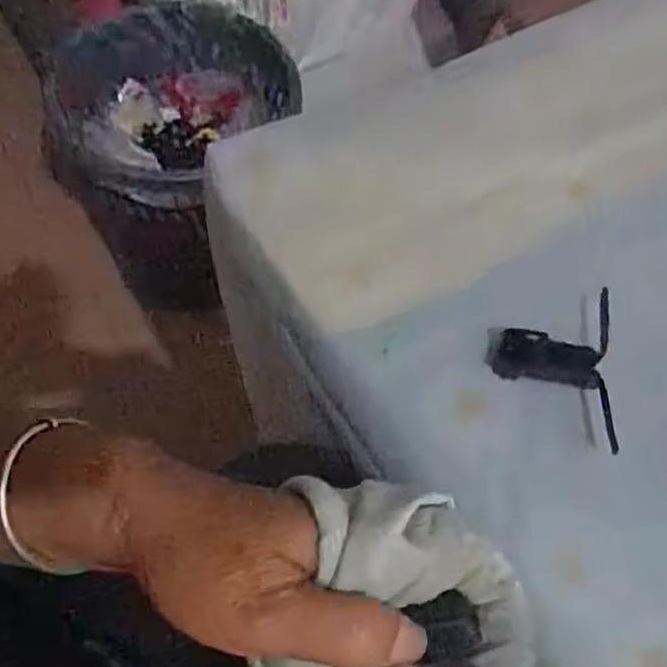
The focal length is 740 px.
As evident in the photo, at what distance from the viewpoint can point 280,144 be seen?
1.370 ft

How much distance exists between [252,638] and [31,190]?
88.3cm

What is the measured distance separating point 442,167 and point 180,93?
640mm

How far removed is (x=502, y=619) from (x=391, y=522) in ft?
0.173

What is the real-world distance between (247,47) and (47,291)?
41.4 centimetres

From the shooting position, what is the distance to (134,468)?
23.9cm

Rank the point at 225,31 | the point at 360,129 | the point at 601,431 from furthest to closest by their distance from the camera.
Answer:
the point at 225,31 → the point at 360,129 → the point at 601,431

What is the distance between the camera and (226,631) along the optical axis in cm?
20.9

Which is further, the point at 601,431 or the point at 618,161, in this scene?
the point at 618,161

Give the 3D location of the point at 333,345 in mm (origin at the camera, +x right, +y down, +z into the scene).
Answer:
(-1, 10, 359)

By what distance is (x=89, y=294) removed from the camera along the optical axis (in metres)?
1.060

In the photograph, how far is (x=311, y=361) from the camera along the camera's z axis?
1.179 feet

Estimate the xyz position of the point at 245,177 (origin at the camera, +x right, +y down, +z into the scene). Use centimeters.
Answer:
(-4.7, -7.4, 40.6)

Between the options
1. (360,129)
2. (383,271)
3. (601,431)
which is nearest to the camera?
(601,431)

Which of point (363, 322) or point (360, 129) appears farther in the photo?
point (360, 129)

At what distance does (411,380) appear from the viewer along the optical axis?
351 mm

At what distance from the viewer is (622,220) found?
1.354 ft

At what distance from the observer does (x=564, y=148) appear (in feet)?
1.448

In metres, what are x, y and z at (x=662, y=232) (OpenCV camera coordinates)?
(0.167, -0.045, 0.412)

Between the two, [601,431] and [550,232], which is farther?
[550,232]

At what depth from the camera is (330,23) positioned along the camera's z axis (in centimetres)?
95.5

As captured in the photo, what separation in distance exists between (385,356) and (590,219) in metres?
0.139

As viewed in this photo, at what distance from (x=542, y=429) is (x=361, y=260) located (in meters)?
0.119
